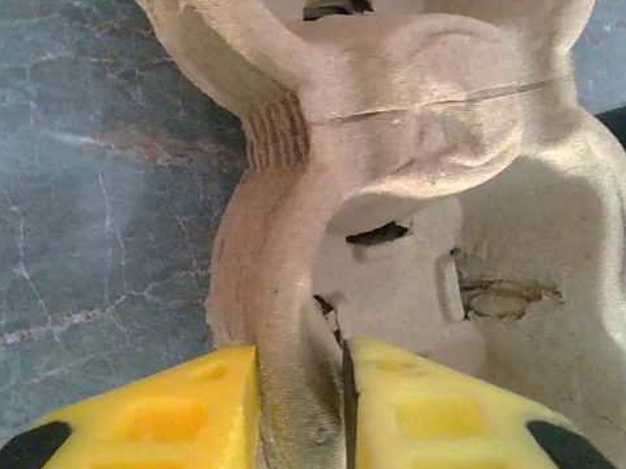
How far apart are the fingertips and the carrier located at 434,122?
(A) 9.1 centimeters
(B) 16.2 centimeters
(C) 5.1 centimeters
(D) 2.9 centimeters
(C) 5.1 centimeters
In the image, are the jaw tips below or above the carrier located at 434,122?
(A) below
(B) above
(A) below
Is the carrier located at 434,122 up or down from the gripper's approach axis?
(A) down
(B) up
(B) up
